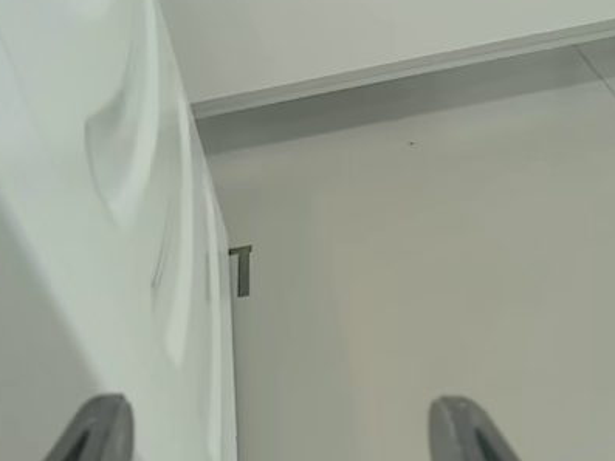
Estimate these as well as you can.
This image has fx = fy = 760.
the surface at (175, 319) z distance from camera: 17.9 inches
the surface at (518, 260) distance from viewpoint: 28.2 inches
sensor-to-surface at (47, 14) distance: 13.4 inches
range to the surface at (604, 454): 20.6 inches
